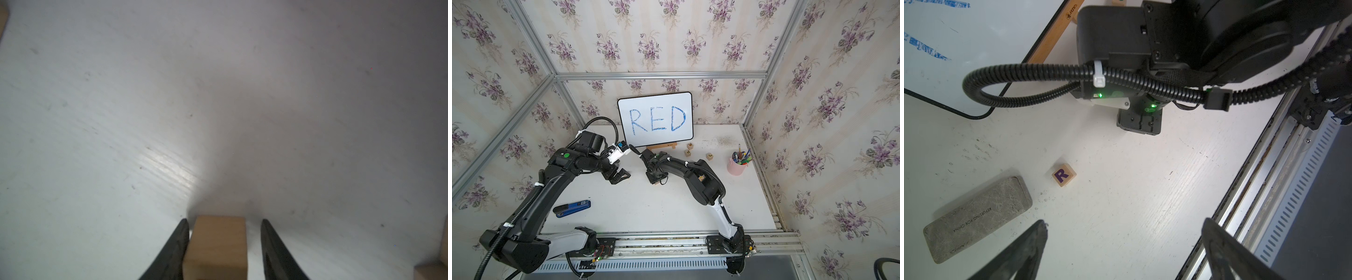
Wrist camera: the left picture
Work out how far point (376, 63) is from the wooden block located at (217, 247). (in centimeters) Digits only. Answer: 11
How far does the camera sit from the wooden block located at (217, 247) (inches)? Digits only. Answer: 3
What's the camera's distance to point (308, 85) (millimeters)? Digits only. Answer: 78
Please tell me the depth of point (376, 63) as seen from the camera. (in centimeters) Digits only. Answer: 7
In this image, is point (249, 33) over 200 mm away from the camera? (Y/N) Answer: N
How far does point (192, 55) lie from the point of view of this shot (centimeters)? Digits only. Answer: 8
